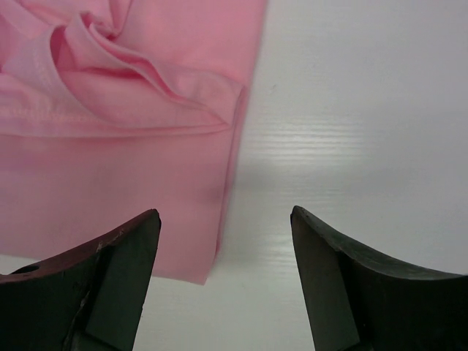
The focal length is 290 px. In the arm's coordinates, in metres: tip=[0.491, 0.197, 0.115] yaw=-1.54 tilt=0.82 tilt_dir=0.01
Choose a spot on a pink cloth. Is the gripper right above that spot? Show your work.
Pink cloth: pixel (124, 93)
Going straight down, the gripper lands at: (227, 196)
Gap right in the image ≈ -0.066 m
Gap up in the image ≈ 0.073 m
Image right, in the arm's axes = (cos(yaw), sin(yaw)) = (cos(-1.54), sin(-1.54)) = (0.031, -1.000)
Image up, in the arm's axes = (-sin(yaw), cos(yaw)) = (1.000, 0.031)
Move = gap right × image right + gap up × image up = -0.066 × (0.031, -1.000) + 0.073 × (1.000, 0.031) = (0.071, 0.068) m
Target = tip + move = (0.491, 0.197) + (0.071, 0.068) = (0.562, 0.265) m
Distance to move = √(0.071² + 0.068²) = 0.098 m
Lined up (within 0.02 m)? 0.098 ≥ 0.02, so no
